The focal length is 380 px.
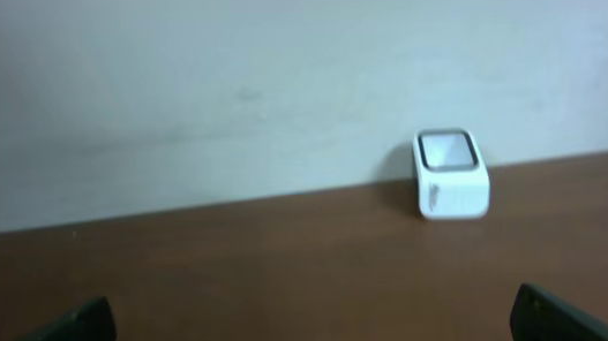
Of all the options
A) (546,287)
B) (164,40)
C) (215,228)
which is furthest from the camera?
(215,228)

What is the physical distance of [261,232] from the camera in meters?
0.546

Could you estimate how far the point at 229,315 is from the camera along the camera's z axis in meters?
0.406

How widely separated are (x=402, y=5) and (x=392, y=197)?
0.279 metres

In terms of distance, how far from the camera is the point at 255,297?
42.7 cm

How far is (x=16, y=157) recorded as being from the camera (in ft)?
1.881

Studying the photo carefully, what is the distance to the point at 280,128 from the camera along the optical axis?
580 mm

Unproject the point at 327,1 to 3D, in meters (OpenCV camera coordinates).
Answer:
(0.031, -0.226, 0.508)

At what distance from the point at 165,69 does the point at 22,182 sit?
30.7 centimetres

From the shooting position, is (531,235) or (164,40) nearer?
(531,235)

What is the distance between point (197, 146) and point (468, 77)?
426 millimetres

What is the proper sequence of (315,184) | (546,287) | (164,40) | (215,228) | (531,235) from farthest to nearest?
(315,184) > (215,228) > (164,40) > (531,235) > (546,287)

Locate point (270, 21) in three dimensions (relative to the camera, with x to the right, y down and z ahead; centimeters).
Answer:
(-4.5, -20.3, 51.3)

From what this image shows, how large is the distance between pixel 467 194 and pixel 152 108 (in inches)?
18.11

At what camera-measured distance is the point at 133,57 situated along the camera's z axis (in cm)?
52.2

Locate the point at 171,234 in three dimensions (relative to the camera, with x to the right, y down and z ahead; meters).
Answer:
(-0.203, 0.098, 0.569)

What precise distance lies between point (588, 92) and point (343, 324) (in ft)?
1.769

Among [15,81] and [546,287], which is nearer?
[546,287]

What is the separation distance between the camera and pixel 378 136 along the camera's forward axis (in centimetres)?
59.6

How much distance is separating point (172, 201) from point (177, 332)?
10.67 inches

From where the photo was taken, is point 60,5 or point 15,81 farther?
point 15,81

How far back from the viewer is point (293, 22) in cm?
51.6

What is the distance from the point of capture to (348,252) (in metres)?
0.478
